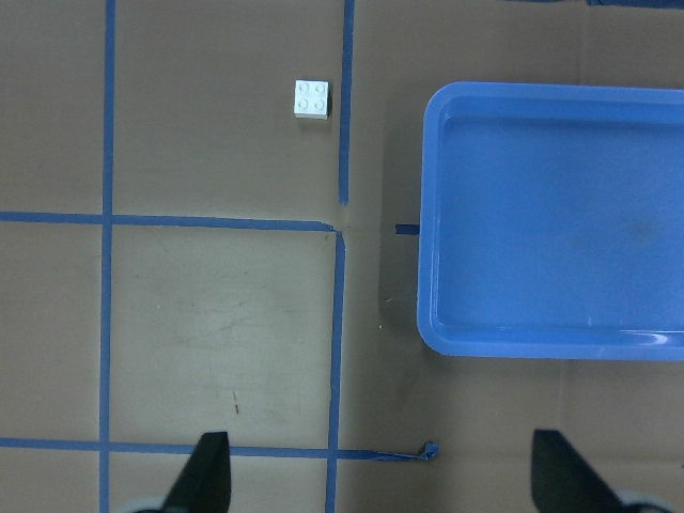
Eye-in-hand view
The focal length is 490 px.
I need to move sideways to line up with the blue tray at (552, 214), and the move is two hundred two millimetres right.
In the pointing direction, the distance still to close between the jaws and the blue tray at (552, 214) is three hundred fifty-nine millimetres.
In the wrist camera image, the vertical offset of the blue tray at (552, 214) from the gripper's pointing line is sixty-six millimetres up.
